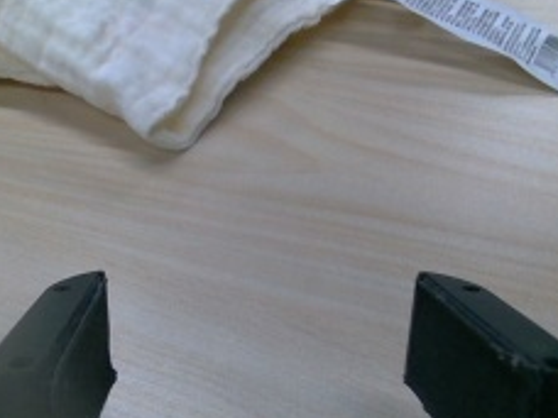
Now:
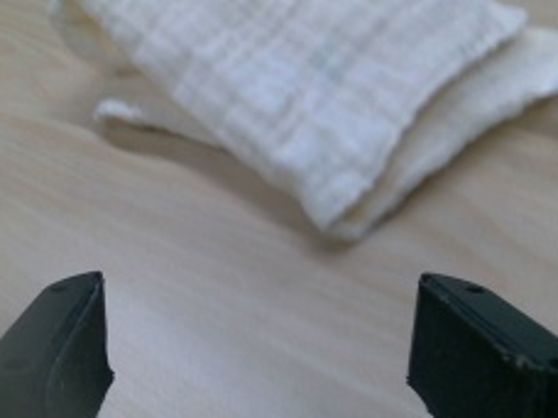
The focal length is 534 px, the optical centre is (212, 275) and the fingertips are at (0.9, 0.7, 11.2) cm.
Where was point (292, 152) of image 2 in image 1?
[108, 70]
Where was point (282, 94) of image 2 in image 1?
[96, 21]
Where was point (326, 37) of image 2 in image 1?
out of view
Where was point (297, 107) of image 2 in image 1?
[112, 32]
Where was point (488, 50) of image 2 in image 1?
out of view
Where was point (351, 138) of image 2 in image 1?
[164, 53]
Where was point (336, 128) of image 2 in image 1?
[150, 46]
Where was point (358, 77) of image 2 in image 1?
[167, 0]
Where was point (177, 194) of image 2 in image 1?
[13, 134]
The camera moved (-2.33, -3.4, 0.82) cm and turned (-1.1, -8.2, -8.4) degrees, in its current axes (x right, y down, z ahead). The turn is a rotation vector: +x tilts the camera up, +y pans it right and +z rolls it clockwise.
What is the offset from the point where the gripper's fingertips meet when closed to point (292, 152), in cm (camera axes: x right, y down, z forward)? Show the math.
In image 1: (108, 70)
Lens distortion: small
With the camera's turn undone = (108, 70) rotated by (1.1, 8.2, 8.4) degrees = (216, 54)
Parallax in y = 54 − 152 = -98 px
Pixels from centre = 54 − 275 = -221 px
Depth = (focal length × move down − pixels from centre × move ahead) ÷ parallax = (534 × (-3.4) − (-221) × 0.82) ÷ (-98) = (-1815.6 − (-181.22)) ÷ (-98) = -1634.38 ÷ (-98) = 16.7 cm
Right of the camera = (x − centre x) × depth ÷ focal length = (292 − 212) × 16.7 ÷ 534 = 2.5 cm
Down from the camera = (y − centre y) × depth ÷ focal length = (152 − 275) × 16.7 ÷ 534 = -3.8 cm
From the fingertips = (right, down, depth) − fingertips = (2.5, -3.8, 16.7) − (0.9, 0.7, 11.2) = (1.6, -4.5, 5.5) cm
Is that point where the fingertips would close? no
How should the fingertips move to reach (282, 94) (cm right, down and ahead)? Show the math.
In image 1: (96, 21)
Lens distortion: small
With the camera's turn undone = (96, 21) rotated by (1.1, 8.2, 8.4) degrees = (212, 4)
Parallax in y = 4 − 94 = -90 px
Pixels from centre = 4 − 275 = -271 px
Depth = (focal length × move down − pixels from centre × move ahead) ÷ parallax = (534 × (-3.4) − (-271) × 0.82) ÷ (-90) = (-1815.6 − (-222.22)) ÷ (-90) = -1593.38 ÷ (-90) = 17.7 cm
Right of the camera = (x − centre x) × depth ÷ focal length = (282 − 212) × 17.7 ÷ 534 = 2.3 cm
Down from the camera = (y − centre y) × depth ÷ focal length = (94 − 275) × 17.7 ÷ 534 = -6.0 cm
From the fingertips = (right, down, depth) − fingertips = (2.3, -6.0, 17.7) − (0.9, 0.7, 11.2) = (1.4, -6.7, 6.5) cm
Is that point where the fingertips would close? no
